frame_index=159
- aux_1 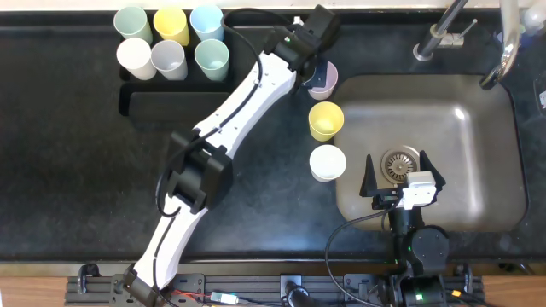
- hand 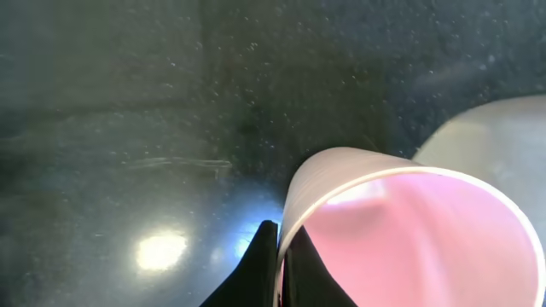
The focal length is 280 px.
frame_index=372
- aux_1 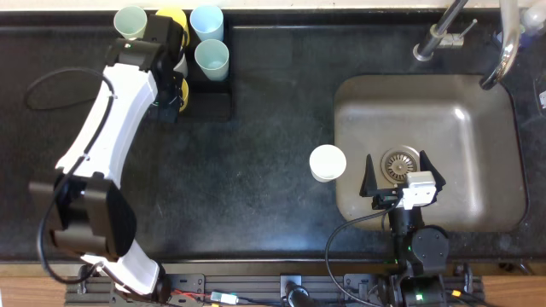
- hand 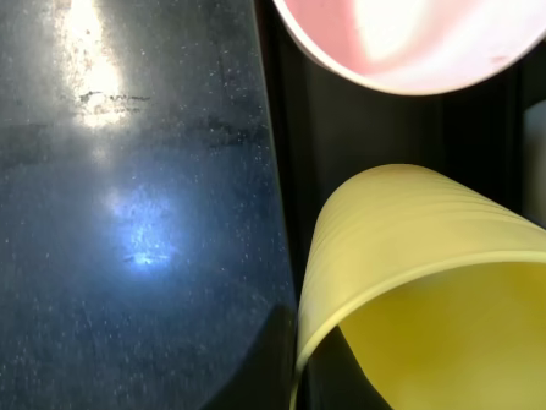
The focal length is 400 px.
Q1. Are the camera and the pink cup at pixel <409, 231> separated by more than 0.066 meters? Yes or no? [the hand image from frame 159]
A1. yes

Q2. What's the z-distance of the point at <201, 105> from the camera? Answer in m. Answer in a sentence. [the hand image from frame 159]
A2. I'd say 0.147 meters.

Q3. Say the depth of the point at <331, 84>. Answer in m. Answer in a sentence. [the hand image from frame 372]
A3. Its depth is about 0.170 meters.

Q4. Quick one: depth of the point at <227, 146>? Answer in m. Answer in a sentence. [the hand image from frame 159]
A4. I'd say 0.151 meters.

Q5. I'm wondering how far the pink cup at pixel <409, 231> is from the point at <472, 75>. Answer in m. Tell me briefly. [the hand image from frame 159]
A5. 0.103 meters

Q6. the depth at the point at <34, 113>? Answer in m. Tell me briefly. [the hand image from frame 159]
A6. 0.136 meters.

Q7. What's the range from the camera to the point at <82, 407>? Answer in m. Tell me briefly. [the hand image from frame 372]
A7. Close to 0.204 meters.

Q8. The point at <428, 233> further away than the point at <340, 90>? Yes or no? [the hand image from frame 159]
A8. no

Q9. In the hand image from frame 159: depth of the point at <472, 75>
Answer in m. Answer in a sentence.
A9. That's 0.165 meters.

